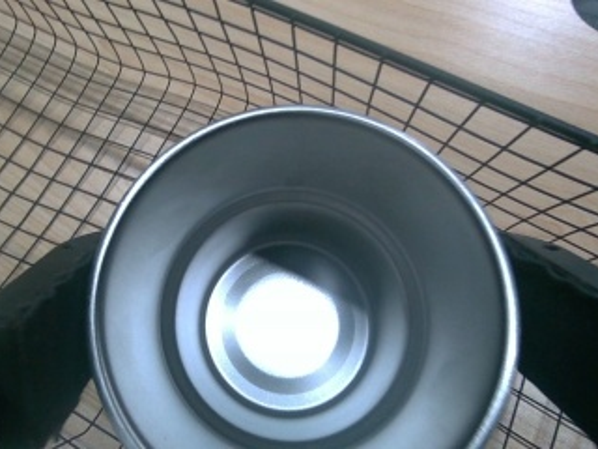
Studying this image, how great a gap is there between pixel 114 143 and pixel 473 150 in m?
0.159

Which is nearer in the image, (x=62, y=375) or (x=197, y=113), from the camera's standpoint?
(x=62, y=375)

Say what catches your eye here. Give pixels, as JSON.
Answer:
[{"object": "metal cup", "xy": [303, 290]}]

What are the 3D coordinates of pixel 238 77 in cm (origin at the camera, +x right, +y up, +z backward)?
(-2.9, 7.0, -19.1)

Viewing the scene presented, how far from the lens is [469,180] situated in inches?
7.02

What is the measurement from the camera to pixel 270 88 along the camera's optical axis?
18.9cm

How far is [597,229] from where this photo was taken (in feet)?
0.560

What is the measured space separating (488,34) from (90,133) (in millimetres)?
196

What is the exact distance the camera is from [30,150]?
0.583 feet

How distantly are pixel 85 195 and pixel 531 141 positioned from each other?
0.196 m

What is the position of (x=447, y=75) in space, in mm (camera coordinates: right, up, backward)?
(36, 36, -101)

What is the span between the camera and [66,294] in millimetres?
66

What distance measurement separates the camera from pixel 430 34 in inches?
7.97

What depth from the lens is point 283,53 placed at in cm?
19.6

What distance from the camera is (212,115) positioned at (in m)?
0.184

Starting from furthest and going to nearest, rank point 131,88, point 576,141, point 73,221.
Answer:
point 131,88 → point 73,221 → point 576,141

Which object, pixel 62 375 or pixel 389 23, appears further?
pixel 389 23

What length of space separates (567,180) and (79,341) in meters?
0.189
